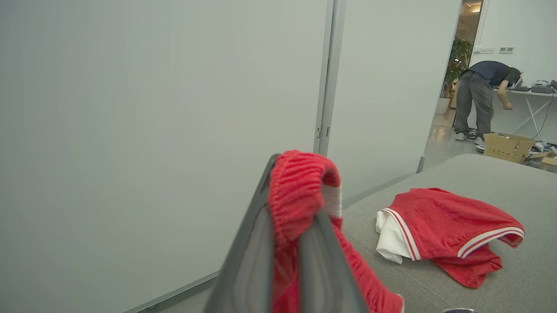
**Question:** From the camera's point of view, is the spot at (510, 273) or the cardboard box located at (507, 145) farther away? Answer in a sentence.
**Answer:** Between the cardboard box located at (507, 145) and the spot at (510, 273), the greater distance from the camera belongs to the cardboard box located at (507, 145).

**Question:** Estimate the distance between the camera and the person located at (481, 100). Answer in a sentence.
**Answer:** The scene depth at the person located at (481, 100) is 2190 mm.

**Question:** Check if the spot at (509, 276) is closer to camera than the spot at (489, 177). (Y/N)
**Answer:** Y

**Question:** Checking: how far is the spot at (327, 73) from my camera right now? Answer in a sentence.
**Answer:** In this image, the depth of the spot at (327, 73) is roughly 705 mm.

